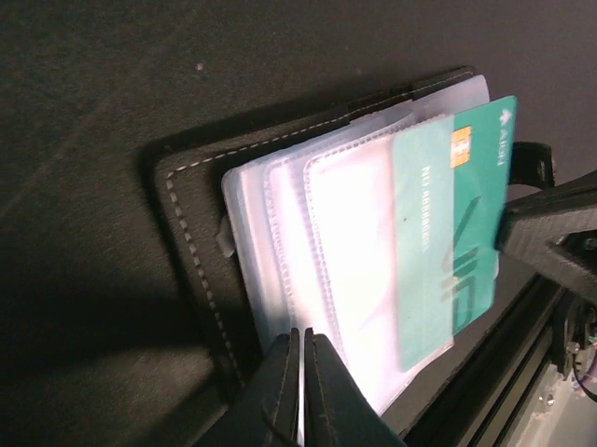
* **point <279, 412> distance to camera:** 0.062 meters
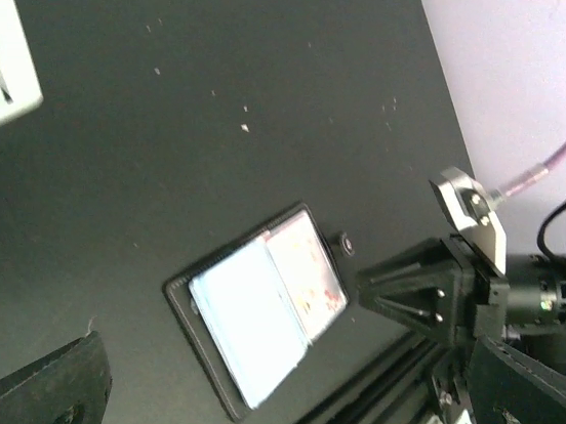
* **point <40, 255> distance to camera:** 0.204 meters
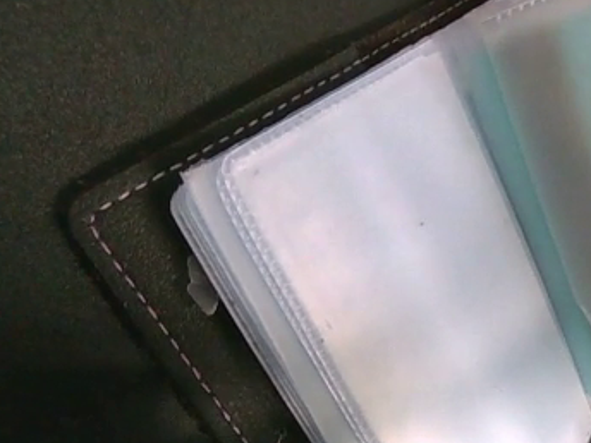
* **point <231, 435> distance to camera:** 0.112 meters
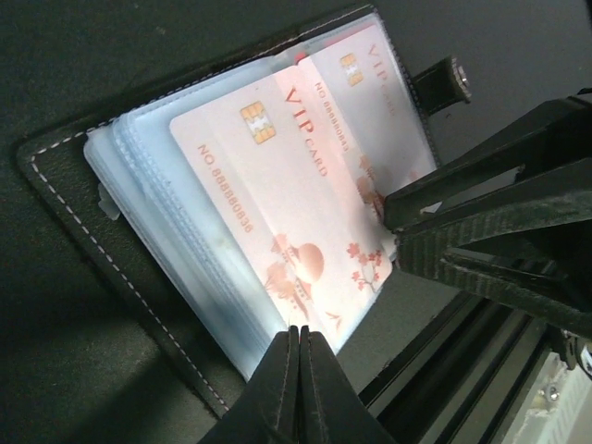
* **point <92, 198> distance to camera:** 0.089 meters
